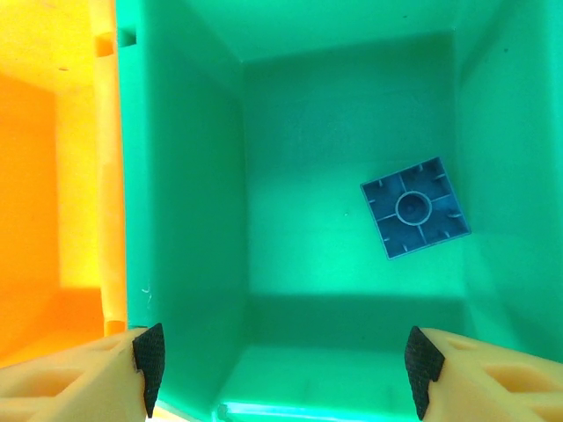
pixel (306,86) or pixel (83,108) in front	pixel (306,86)
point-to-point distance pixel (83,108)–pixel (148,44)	4.9 inches
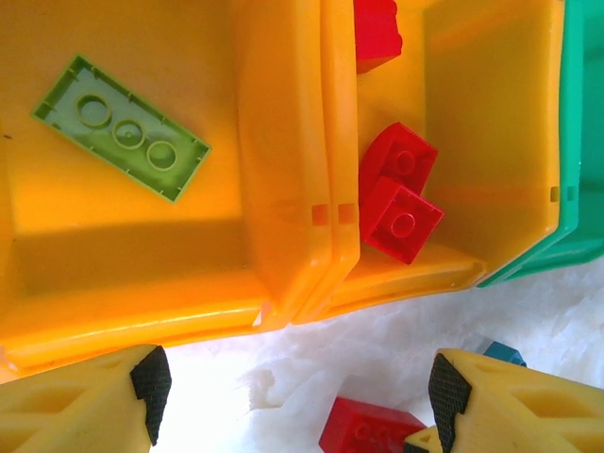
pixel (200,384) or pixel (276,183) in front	pixel (276,183)
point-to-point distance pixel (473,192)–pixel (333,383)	5.4 inches
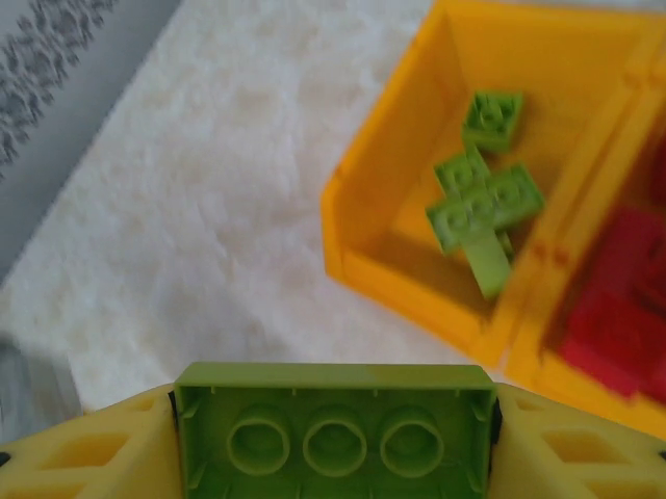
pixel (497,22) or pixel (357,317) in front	pixel (497,22)
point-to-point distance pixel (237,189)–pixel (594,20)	11.2 inches
